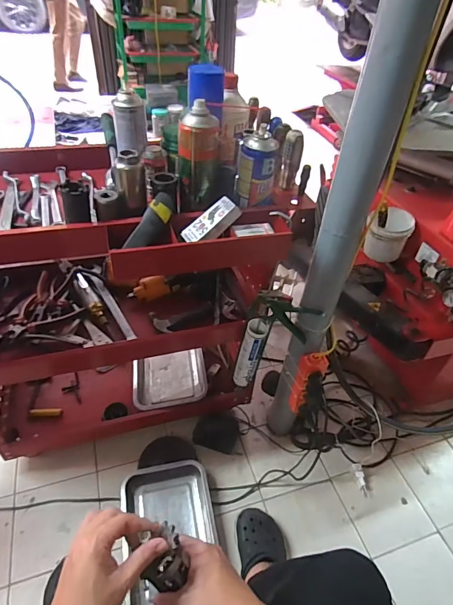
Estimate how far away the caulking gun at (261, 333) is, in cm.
90.5
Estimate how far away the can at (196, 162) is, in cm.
64.9
